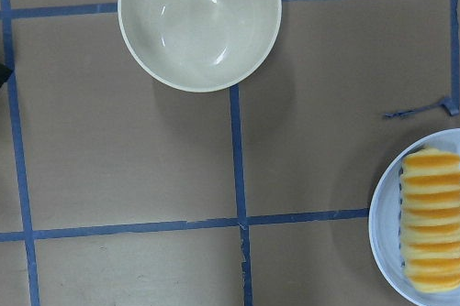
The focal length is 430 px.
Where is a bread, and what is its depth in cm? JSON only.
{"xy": [432, 234], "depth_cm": 44.5}
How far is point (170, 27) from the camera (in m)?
0.433
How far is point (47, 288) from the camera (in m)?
0.478
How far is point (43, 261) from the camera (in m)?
0.473
